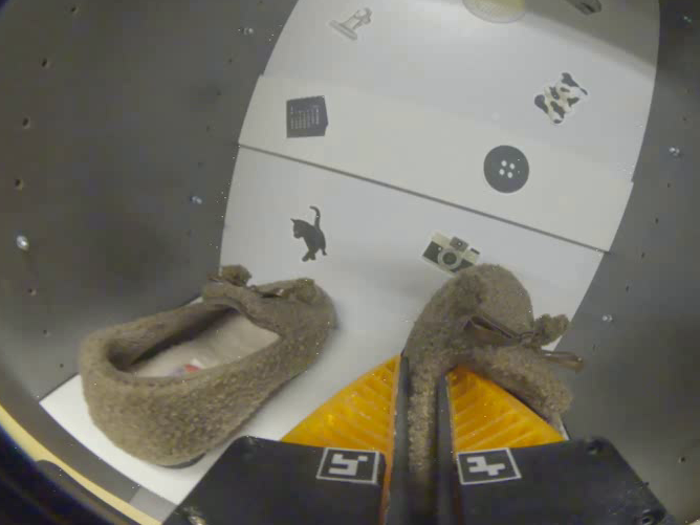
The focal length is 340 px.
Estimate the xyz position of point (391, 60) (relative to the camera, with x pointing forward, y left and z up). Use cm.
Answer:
(22.9, -2.6, 18.9)

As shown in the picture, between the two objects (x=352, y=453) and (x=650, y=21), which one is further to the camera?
(x=650, y=21)

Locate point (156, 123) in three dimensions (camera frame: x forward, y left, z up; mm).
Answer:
(178, 135, 97)

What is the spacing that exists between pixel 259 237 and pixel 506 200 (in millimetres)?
224

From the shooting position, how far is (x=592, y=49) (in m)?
0.176

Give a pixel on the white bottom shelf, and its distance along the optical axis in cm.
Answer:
(355, 294), 30.7 cm

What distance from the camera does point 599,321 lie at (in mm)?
214

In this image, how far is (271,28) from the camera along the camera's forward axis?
0.734ft

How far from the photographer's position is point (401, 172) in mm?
259

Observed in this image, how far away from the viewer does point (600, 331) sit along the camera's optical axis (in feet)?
0.679

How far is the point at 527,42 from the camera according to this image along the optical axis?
0.635 feet

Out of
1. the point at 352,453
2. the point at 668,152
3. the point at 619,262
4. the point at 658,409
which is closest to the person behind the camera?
the point at 352,453

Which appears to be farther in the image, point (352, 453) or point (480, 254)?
point (480, 254)

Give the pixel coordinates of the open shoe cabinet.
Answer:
[83, 158]

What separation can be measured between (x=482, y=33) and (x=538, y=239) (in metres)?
0.212

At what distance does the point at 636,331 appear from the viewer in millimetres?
161

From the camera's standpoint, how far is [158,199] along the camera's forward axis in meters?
0.216

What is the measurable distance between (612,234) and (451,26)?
0.253 m

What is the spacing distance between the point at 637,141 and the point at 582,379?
9.52 inches
